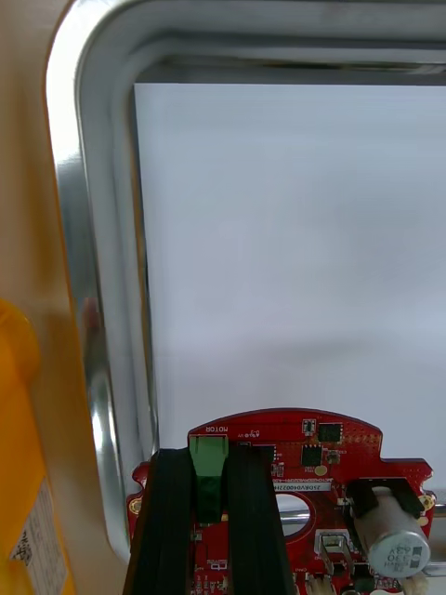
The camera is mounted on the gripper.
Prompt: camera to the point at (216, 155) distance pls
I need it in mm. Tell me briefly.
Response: The point at (216, 155) has a depth from the camera of 139mm.

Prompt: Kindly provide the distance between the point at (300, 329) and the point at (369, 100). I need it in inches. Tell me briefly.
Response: Measured in 3D, the distance from the point at (300, 329) to the point at (369, 100) is 3.8in.

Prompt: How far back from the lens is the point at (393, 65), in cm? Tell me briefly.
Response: The depth of the point at (393, 65) is 13.0cm.

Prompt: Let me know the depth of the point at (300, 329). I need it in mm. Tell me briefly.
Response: In this image, the depth of the point at (300, 329) is roughly 167mm.

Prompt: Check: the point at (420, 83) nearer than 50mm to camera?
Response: No.

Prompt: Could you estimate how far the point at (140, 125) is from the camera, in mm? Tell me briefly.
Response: From the lens, the point at (140, 125) is about 133mm away.

